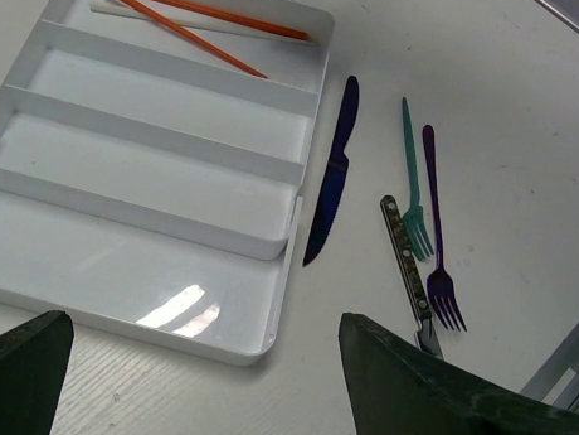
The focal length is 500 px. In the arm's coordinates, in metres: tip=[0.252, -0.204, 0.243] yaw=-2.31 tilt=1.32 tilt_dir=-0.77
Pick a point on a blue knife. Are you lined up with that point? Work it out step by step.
Blue knife: at (331, 169)
Where the gripper would land if lowered vertically: (175, 425)
Offset right in the image ≈ 0.133 m
Offset up in the image ≈ 0.225 m
Image right, in the arm's axes = (cos(yaw), sin(yaw)) = (cos(-2.31), sin(-2.31)) = (-0.674, -0.739)
Image up, in the arm's axes = (-sin(yaw), cos(yaw)) = (0.739, -0.674)
Move = offset right × image right + offset up × image up = 0.133 × (-0.674, -0.739) + 0.225 × (0.739, -0.674) = (0.077, -0.250) m
New position = tip + move = (0.252, -0.204) + (0.077, -0.250) = (0.329, -0.454) m
Distance to move = √(0.077² + (-0.250)²) = 0.262 m
Lined up (within 0.02 m)? 0.262 ≥ 0.02, so no
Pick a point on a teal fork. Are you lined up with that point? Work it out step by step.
Teal fork: at (410, 182)
Where the gripper would land if lowered vertically: (175, 425)
Offset right in the image ≈ 0.208 m
Offset up in the image ≈ 0.218 m
Image right, in the arm's axes = (cos(yaw), sin(yaw)) = (cos(-2.31), sin(-2.31)) = (-0.674, -0.739)
Image up, in the arm's axes = (-sin(yaw), cos(yaw)) = (0.739, -0.674)
Move = offset right × image right + offset up × image up = 0.208 × (-0.674, -0.739) + 0.218 × (0.739, -0.674) = (0.021, -0.301) m
New position = tip + move = (0.252, -0.204) + (0.021, -0.301) = (0.273, -0.505) m
Distance to move = √(0.021² + (-0.301)²) = 0.302 m
Lined up (within 0.02 m)? 0.302 ≥ 0.02, so no
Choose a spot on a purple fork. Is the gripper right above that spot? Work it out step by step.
Purple fork: at (441, 285)
Where the gripper would land if lowered vertically: (175, 425)
Offset right in the image ≈ 0.222 m
Offset up in the image ≈ 0.117 m
Image right, in the arm's axes = (cos(yaw), sin(yaw)) = (cos(-2.31), sin(-2.31)) = (-0.674, -0.739)
Image up, in the arm's axes = (-sin(yaw), cos(yaw)) = (0.739, -0.674)
Move = offset right × image right + offset up × image up = 0.222 × (-0.674, -0.739) + 0.117 × (0.739, -0.674) = (-0.063, -0.243) m
New position = tip + move = (0.252, -0.204) + (-0.063, -0.243) = (0.189, -0.447) m
Distance to move = √((-0.063)² + (-0.243)²) = 0.251 m
Lined up (within 0.02 m)? 0.251 ≥ 0.02, so no
